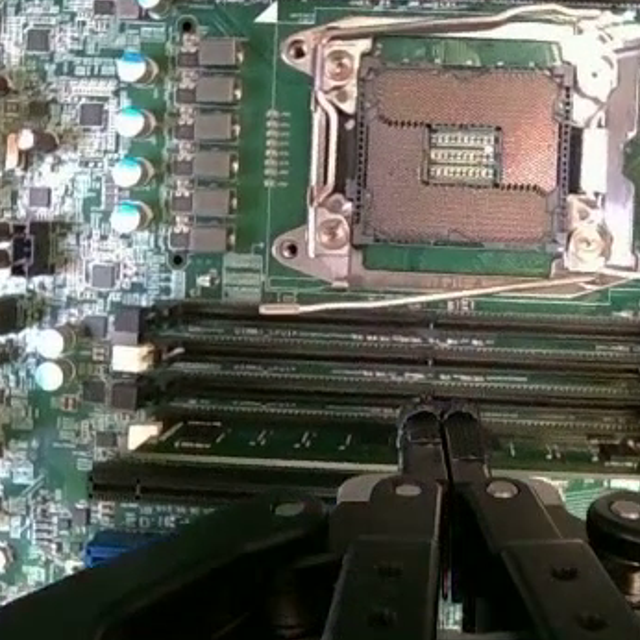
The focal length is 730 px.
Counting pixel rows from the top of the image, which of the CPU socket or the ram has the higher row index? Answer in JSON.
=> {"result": "the ram"}
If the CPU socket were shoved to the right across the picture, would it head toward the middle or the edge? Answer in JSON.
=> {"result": "the edge"}
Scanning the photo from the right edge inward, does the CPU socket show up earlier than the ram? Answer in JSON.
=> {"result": "yes"}
